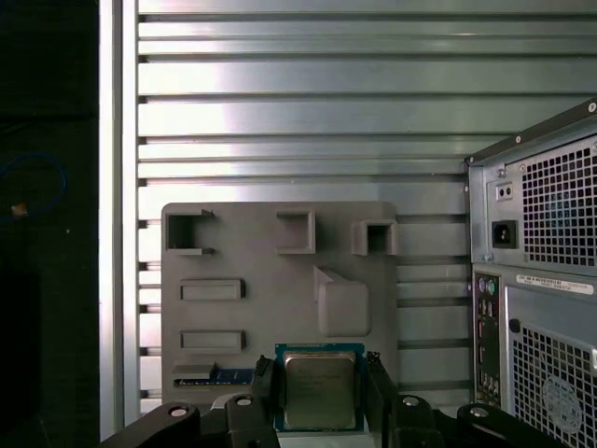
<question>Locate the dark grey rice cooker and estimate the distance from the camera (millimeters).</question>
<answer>I can't answer that: there isn't a dark grey rice cooker in the photo.</answer>
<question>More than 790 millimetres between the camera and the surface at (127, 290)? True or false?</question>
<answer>False.</answer>
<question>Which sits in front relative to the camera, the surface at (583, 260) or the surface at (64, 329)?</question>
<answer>The surface at (583, 260) is closer.</answer>
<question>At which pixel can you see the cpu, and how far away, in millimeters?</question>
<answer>(318, 386), 149 millimetres</answer>
